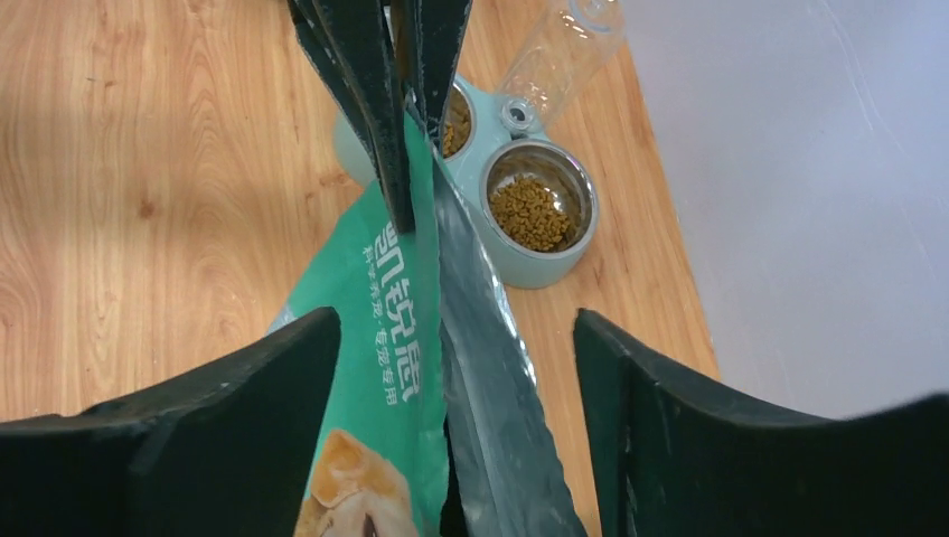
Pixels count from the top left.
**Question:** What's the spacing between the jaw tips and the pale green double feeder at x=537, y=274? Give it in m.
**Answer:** The distance separating the pale green double feeder at x=537, y=274 from the fingertips is 0.362 metres.

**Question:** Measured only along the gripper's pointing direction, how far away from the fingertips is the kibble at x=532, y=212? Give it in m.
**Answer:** The forward distance from the fingertips along the tool axis to the kibble at x=532, y=212 is 0.299 metres.

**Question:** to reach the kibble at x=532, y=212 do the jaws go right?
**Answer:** yes

